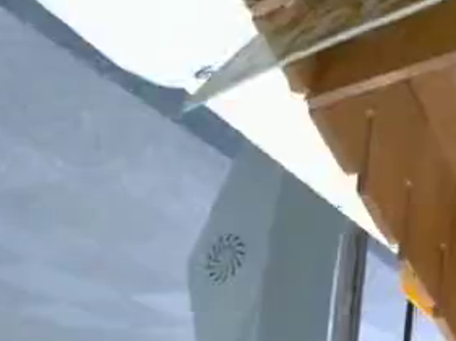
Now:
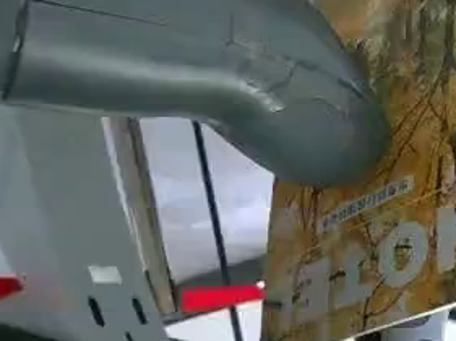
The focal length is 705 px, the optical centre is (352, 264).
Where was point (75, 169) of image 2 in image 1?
out of view
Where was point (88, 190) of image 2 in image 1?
out of view
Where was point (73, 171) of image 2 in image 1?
out of view
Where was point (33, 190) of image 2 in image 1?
out of view
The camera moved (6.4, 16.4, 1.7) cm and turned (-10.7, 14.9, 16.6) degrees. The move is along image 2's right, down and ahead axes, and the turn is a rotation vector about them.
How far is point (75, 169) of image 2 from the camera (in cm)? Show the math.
Match in image 1: out of view, so can't triangulate
Estimated depth ≈ 114.2 cm
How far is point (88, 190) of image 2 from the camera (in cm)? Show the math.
Match in image 1: out of view, so can't triangulate
Estimated depth ≈ 114.8 cm
